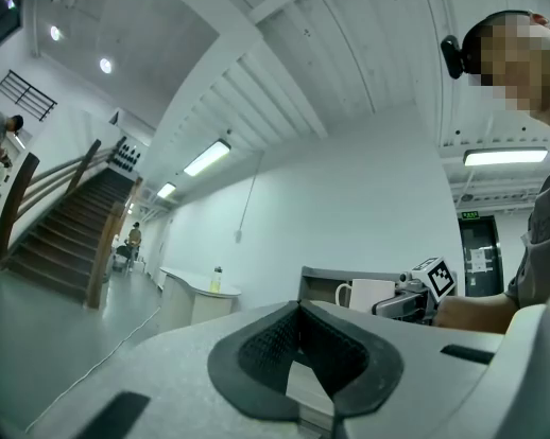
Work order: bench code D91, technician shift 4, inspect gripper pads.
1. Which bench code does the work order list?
The work order lists bench code D91.
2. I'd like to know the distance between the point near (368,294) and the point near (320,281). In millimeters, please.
approximately 830 mm
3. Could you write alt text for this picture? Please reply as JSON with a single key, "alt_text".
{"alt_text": "Wide-angle view past dark gripper jaws in a white-walled room, with a staircase on the left and a person at the right edge."}
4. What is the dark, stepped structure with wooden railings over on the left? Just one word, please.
Staircase
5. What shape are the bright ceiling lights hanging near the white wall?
They are long, narrow rectangles.
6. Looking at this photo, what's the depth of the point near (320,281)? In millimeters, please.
approximately 1016 mm
